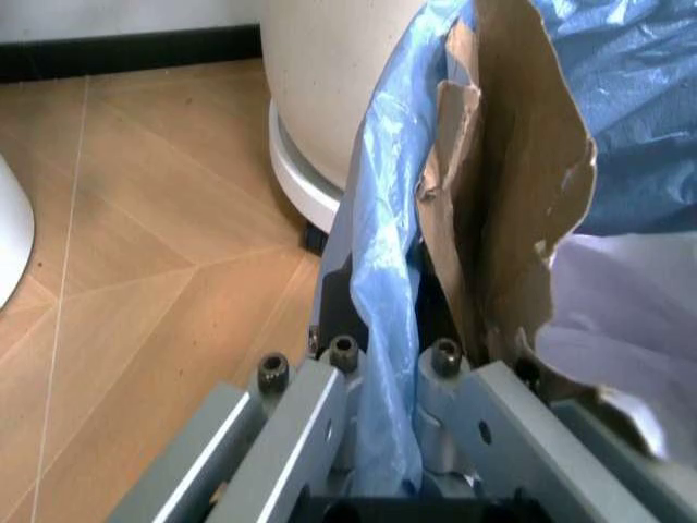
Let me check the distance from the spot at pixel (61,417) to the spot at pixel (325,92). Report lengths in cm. 45.5 cm
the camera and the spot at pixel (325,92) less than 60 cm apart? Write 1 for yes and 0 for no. 1
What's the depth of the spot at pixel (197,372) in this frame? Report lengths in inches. 19.5 in
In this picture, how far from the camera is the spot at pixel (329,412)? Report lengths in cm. 8.4 cm
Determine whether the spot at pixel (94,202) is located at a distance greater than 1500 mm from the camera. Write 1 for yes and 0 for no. 0
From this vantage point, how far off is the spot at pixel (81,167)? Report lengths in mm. 640 mm
